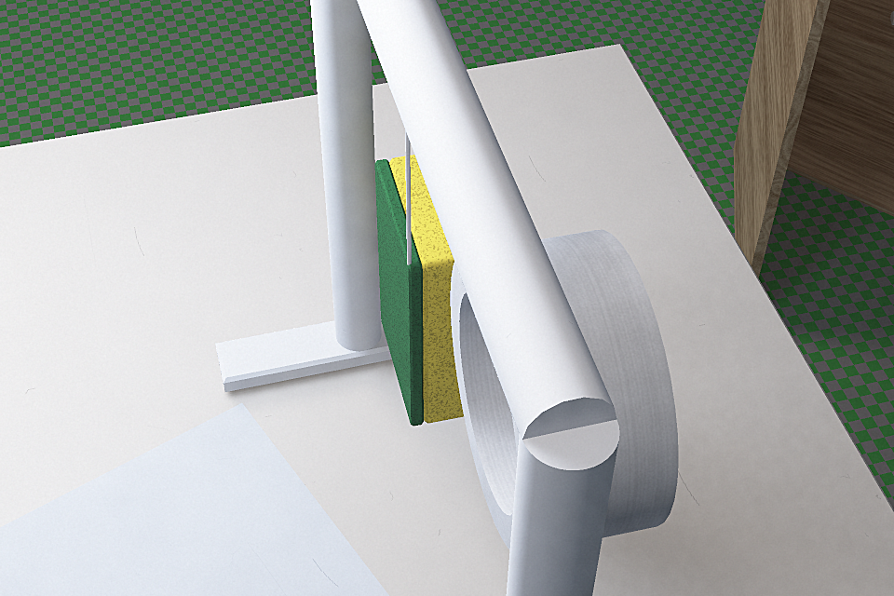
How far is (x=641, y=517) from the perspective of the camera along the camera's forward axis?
1.458 ft

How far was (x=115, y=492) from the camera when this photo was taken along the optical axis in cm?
73.1

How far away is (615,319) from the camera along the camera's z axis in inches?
16.76

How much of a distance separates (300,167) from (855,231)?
4.869 feet

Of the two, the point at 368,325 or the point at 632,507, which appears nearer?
the point at 632,507

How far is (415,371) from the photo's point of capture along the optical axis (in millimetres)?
615

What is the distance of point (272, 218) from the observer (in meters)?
0.87

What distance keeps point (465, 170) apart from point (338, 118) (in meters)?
0.25

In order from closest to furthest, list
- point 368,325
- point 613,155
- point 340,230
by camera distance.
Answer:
point 340,230
point 368,325
point 613,155

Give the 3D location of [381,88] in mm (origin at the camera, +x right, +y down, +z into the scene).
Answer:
(-45, -144, 958)

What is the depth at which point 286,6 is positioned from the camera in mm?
2571

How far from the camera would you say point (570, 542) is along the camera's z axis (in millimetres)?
381

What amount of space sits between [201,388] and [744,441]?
30.2cm

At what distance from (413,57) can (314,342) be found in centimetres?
35.7

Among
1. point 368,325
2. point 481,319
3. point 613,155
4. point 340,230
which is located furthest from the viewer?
point 613,155

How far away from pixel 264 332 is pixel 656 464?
41.7 cm

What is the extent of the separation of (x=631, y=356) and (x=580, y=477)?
7.4 centimetres

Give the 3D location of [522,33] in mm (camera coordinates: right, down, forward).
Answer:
(138, -482, 2525)

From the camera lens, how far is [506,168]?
16.55 inches

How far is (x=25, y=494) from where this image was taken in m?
0.73

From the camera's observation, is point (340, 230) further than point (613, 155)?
No

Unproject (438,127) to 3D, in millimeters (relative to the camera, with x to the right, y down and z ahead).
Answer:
(-3, -53, 428)

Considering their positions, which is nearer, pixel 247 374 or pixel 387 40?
pixel 387 40
